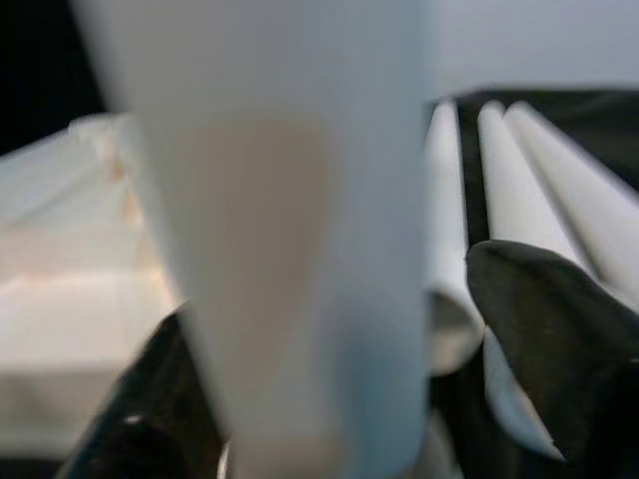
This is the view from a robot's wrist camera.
Prompt: Along the viewing direction, how far away is point (x=8, y=313)? (Unit: millimeters) Number only.
Response: 214

Prompt: How far away does point (x=557, y=330) sit from the point where this was shot? (Unit: millimeters) Number only.
Response: 66

Prompt: Checking: how far is point (x=543, y=277) from my camera right now? (Unit: millimeters) Number only.
Response: 71

Prompt: Distance, point (x=272, y=132) to point (x=502, y=263)? (Unit: millimeters) Number only.
Response: 52

